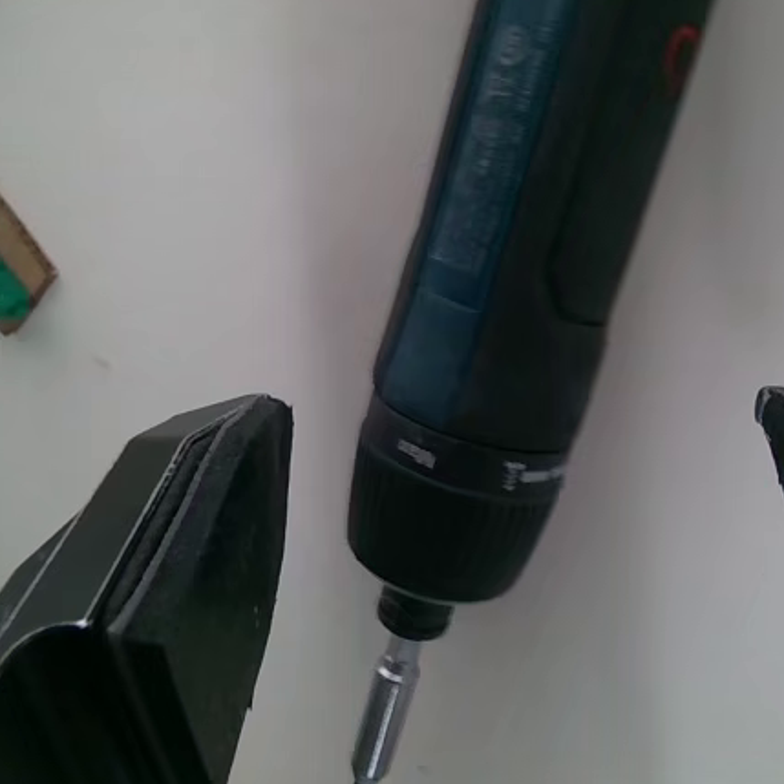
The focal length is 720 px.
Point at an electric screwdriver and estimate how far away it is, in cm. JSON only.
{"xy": [527, 243], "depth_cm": 11.8}
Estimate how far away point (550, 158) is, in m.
0.114
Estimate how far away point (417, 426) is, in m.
0.127
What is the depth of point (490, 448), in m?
0.126
